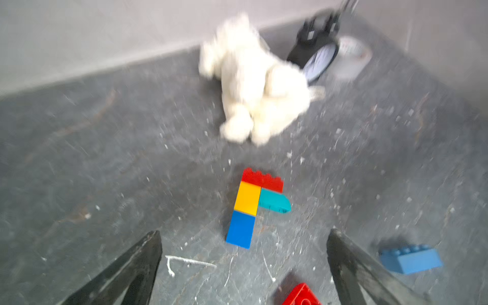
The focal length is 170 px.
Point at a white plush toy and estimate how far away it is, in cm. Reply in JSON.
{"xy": [267, 92], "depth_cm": 24.6}
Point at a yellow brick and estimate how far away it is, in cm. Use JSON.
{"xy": [249, 191], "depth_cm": 25.0}
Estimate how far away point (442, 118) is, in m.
0.41
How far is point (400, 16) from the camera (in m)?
0.52
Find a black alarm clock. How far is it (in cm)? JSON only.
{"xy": [312, 54], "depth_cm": 31.4}
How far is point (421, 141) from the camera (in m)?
0.37
